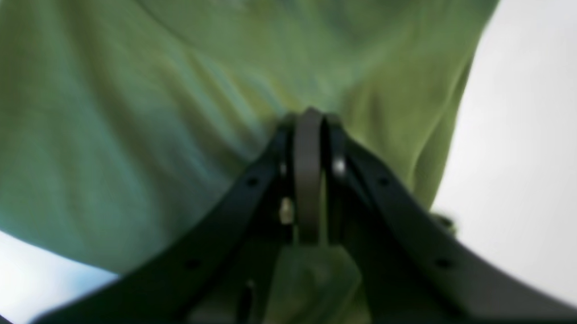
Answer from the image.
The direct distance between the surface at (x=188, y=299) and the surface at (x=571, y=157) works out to 19.9 cm.
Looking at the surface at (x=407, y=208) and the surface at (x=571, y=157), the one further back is the surface at (x=571, y=157).
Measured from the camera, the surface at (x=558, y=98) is 14.9 cm away.
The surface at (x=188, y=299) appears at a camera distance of 5.2 cm.
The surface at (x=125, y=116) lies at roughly 15.2 cm from the camera.
